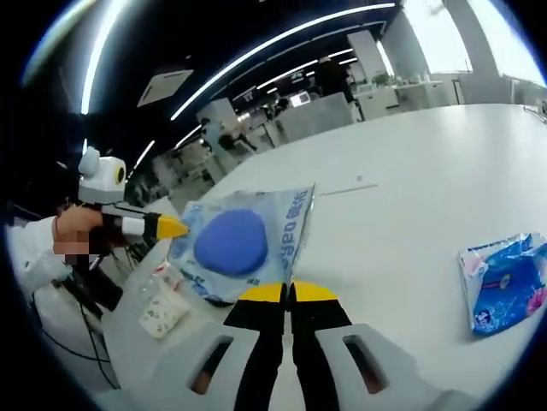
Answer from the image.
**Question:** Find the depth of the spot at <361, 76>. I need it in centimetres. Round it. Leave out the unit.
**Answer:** 412

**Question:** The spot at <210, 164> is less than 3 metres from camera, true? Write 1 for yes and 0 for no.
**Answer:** 0

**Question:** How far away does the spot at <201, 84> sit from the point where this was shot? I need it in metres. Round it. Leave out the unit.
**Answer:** 3.44

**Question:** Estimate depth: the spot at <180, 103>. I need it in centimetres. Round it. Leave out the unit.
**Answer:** 373

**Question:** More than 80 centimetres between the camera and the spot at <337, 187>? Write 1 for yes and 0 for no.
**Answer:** 0

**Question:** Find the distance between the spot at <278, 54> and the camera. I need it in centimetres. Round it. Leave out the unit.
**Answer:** 384

